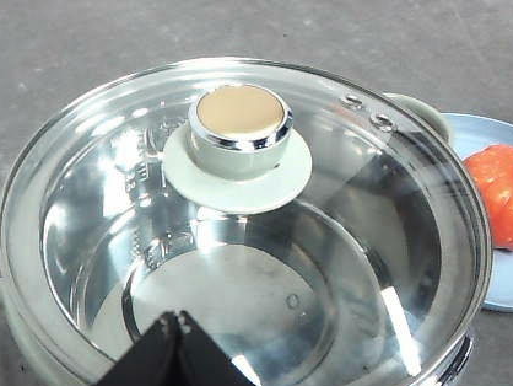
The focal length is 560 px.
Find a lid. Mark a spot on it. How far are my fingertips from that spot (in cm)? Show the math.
Where the fingertips would meet: at (179, 351), depth ≈ 12.3 cm
Lid: at (339, 293), depth ≈ 32.7 cm
Forward = object depth - fingertip depth = 32.7 - 12.3 = 20.4 cm
Right of the fingertips ≈ 9.5 cm
Down from the fingertips ≈ 1.5 cm
Straight-line distance = √(forward² + right² + down²) = √(20.4² + 9.5² + 1.5²) = 22.6 cm
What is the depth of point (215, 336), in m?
0.323
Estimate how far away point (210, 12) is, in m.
0.689
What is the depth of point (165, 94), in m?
0.353
